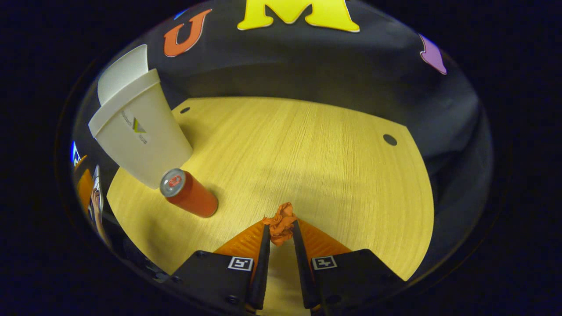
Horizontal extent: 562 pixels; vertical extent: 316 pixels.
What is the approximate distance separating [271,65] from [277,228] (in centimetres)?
46.5

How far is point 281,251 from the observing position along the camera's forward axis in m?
0.189

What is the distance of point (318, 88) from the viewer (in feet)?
1.245

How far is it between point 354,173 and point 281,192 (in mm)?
169

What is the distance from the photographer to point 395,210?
0.218 meters

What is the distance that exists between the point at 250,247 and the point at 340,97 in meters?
0.485

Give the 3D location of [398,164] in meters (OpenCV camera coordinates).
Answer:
(0.321, 0.007, 0.288)

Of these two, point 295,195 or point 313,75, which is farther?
point 313,75

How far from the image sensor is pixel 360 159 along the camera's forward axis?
304mm

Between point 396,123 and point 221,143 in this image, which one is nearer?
point 221,143

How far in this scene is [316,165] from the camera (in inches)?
11.74

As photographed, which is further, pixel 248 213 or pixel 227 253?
pixel 248 213

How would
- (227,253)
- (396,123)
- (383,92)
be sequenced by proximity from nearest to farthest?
1. (227,253)
2. (383,92)
3. (396,123)

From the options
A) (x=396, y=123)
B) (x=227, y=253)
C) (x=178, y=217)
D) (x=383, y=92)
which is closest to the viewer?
(x=227, y=253)

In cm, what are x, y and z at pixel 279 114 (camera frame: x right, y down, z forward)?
(-0.5, -17.1, 41.5)

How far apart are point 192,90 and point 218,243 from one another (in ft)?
2.273

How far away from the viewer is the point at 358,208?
234 mm

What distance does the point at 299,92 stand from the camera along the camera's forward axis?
417 mm

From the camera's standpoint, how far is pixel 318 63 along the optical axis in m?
0.294

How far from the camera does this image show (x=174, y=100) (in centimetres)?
50.8

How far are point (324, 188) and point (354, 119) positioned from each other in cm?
30.0

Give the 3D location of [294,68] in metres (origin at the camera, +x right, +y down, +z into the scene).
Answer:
(0.040, -0.321, 0.330)

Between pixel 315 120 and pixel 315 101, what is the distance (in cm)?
10.9
